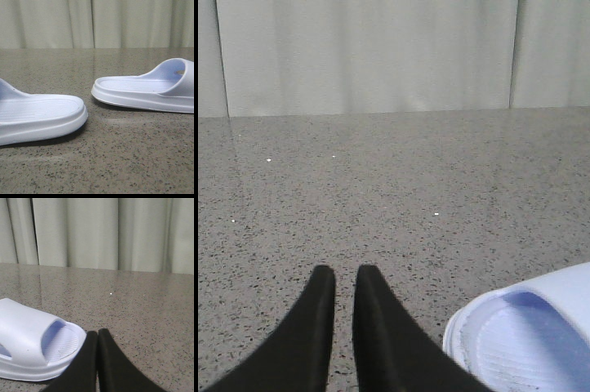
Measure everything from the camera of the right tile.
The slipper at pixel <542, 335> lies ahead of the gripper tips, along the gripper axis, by 2.1 inches.
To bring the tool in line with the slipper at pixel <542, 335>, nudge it right.
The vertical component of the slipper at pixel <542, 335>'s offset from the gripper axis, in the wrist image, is 2.4 inches down.
